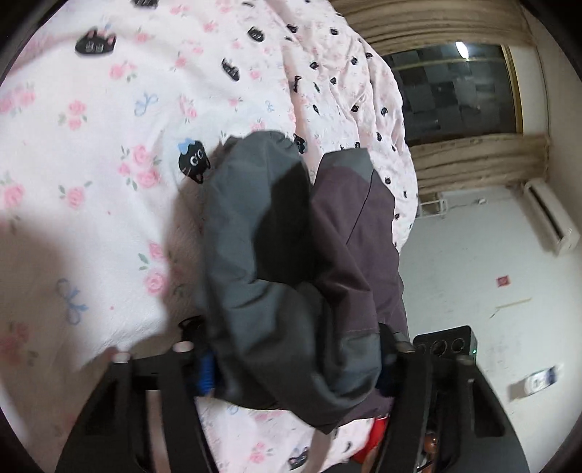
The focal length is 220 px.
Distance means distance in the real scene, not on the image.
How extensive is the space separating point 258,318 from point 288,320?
13 mm

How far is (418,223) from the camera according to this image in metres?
1.95

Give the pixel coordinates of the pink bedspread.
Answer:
(91,145)

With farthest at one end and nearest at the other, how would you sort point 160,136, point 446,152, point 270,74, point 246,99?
point 446,152 → point 270,74 → point 246,99 → point 160,136

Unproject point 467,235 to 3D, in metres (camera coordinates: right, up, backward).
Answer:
(1.596, 0.105, -1.576)

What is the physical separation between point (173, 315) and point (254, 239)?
0.06 m

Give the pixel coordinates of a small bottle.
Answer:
[538, 381]

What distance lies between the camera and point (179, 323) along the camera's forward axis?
105mm

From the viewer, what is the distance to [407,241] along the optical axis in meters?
1.91

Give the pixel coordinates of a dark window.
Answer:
(454,91)

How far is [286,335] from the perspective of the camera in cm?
8.9

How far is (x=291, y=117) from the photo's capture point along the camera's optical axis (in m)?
0.28

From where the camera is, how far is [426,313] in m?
1.42

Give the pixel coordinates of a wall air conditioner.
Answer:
(549,215)

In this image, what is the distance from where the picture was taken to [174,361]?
0.07m

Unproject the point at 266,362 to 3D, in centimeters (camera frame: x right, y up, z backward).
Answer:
(-1.1, -4.8, -8.3)

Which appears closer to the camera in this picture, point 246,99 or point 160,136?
point 160,136

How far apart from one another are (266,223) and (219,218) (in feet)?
0.09

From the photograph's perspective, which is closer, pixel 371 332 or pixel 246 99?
pixel 371 332

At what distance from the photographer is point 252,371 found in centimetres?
8.5

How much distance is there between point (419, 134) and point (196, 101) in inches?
86.71
